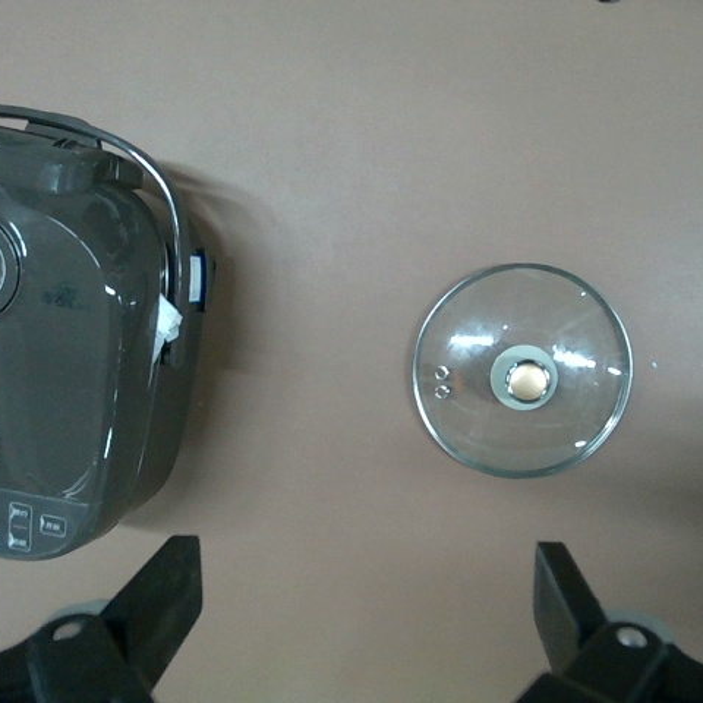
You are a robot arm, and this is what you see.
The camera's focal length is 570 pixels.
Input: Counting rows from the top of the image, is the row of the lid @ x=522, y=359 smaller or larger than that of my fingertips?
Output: smaller
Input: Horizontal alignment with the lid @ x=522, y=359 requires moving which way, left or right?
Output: right
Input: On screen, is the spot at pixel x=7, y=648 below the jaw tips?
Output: yes
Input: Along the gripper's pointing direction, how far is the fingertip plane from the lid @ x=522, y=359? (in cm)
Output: 42.2
